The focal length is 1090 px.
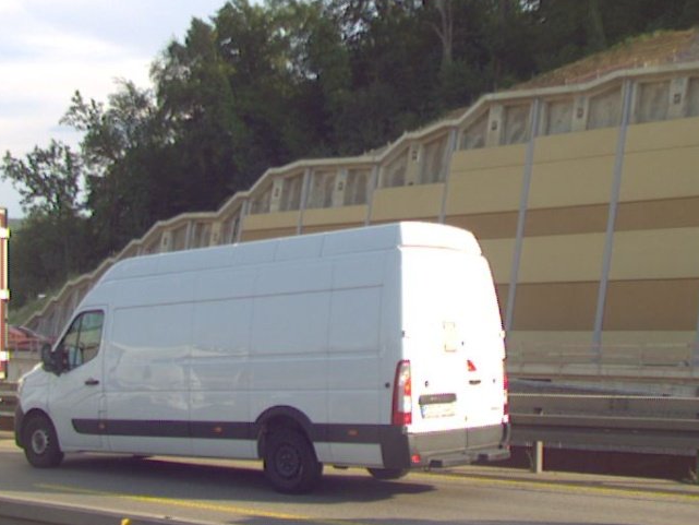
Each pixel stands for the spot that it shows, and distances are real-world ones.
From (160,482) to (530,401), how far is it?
4.52m

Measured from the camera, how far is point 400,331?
1049 centimetres

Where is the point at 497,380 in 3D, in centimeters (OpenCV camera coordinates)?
(157, 123, 1166)

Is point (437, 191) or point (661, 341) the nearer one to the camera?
point (661, 341)

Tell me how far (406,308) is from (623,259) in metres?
45.1

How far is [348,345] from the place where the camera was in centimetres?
1086

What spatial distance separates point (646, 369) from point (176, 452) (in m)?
42.8

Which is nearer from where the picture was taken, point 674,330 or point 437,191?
point 674,330

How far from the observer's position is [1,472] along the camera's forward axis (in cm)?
1388

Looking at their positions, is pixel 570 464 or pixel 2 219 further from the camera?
pixel 2 219

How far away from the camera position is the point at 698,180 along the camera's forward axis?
172ft

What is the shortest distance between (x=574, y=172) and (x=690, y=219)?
6600mm

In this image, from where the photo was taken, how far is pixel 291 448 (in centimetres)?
1129

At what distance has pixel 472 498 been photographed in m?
11.1

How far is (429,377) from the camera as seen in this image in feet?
34.9

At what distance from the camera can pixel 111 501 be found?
10790 mm

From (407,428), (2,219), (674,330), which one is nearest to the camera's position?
(407,428)

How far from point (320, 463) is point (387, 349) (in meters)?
1.46

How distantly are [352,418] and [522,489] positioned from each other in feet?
7.64

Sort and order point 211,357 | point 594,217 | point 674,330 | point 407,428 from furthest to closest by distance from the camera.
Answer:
1. point 594,217
2. point 674,330
3. point 211,357
4. point 407,428

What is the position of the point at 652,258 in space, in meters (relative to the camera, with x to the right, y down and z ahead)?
(14.26, -0.13, 52.91)

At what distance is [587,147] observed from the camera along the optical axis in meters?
56.2

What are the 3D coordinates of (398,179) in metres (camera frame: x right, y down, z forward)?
(2.75, -4.60, 63.94)
